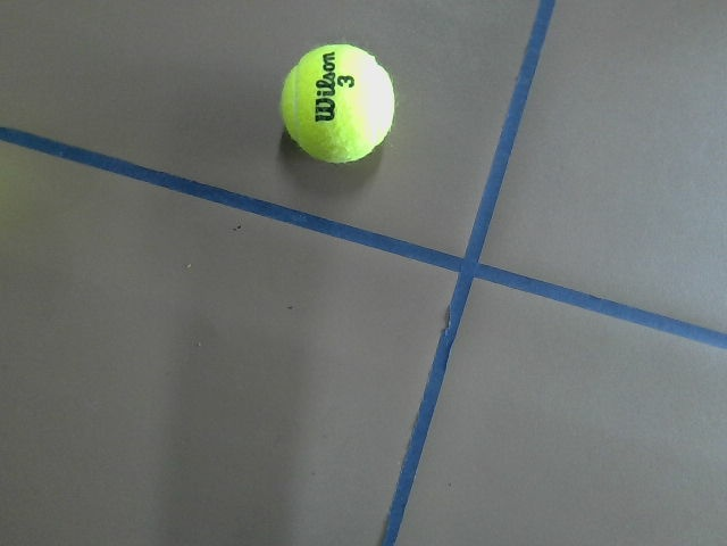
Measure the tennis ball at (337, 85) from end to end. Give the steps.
Physical span ~ 6.5 cm
Opposite edges: (337, 44), (337, 162)
Span in the image = 162 - 44 = 118 px
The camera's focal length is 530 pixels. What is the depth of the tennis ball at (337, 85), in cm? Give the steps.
Distance = focal length * physical span / span in the image = 530 * 6.5 / 118 = 29.2 cm
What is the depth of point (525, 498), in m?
0.361
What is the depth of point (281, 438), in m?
0.361
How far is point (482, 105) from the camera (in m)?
0.355
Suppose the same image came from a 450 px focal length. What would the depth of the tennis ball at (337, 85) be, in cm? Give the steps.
Distance = focal length * physical span / span in the image = 450 * 6.5 / 118 = 24.8 cm
